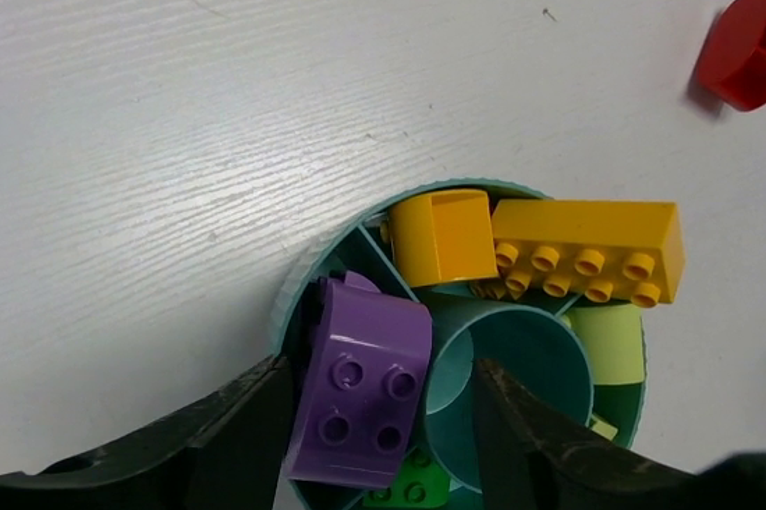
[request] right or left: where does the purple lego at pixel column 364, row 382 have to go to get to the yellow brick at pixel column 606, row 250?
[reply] right
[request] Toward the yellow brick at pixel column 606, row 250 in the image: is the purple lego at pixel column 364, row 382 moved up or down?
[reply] up
